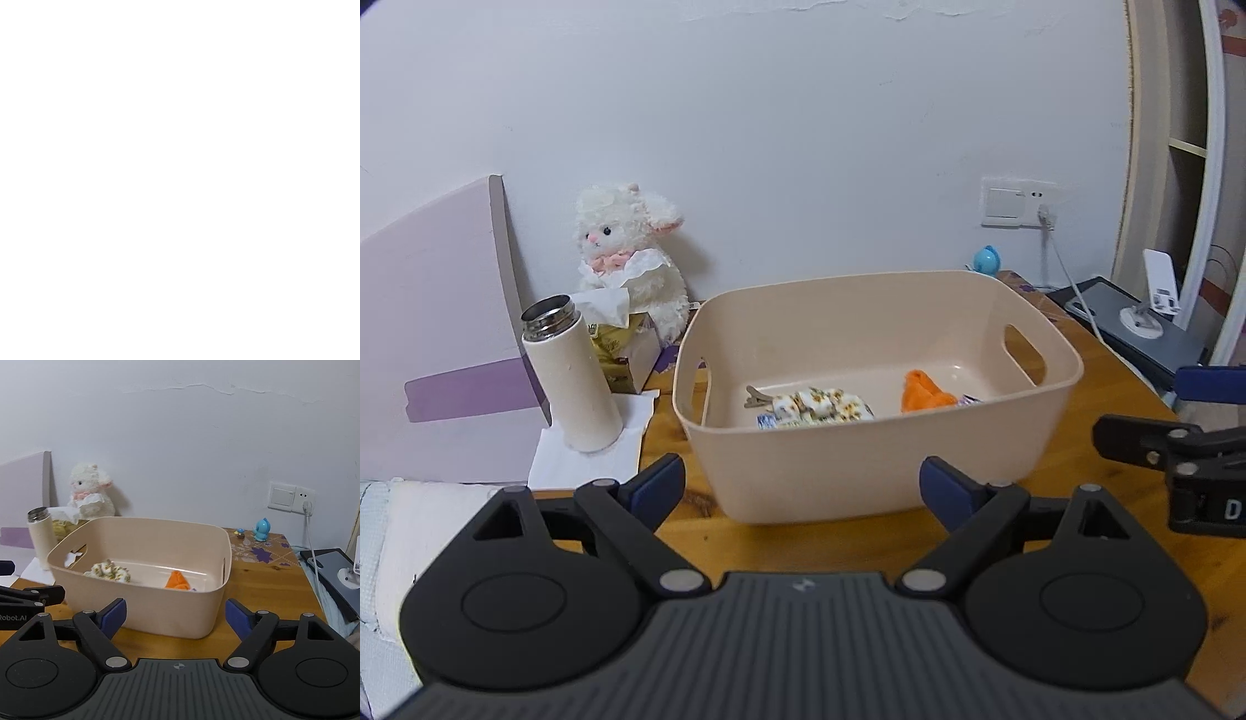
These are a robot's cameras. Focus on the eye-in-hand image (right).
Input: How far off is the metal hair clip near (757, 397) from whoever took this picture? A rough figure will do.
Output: ~43 cm
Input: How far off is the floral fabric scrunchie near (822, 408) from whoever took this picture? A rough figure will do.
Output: ~30 cm
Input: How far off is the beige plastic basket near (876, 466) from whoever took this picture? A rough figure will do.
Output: ~25 cm
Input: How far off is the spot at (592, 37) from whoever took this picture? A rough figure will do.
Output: ~40 cm
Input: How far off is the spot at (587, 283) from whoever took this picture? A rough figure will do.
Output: ~49 cm
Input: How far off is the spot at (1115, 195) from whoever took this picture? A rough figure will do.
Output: ~64 cm
